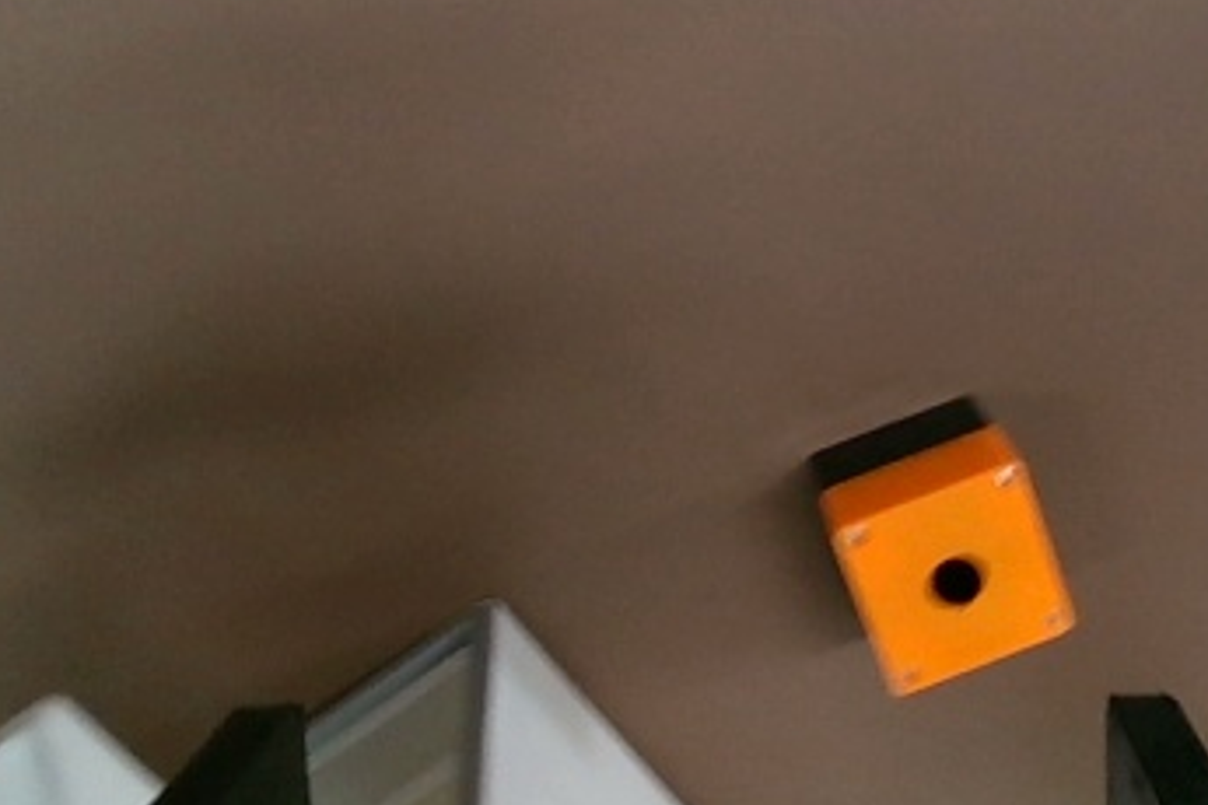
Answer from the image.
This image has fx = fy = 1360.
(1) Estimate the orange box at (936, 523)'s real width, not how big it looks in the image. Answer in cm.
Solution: around 7.5 cm
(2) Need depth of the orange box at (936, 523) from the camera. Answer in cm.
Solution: around 49.7 cm
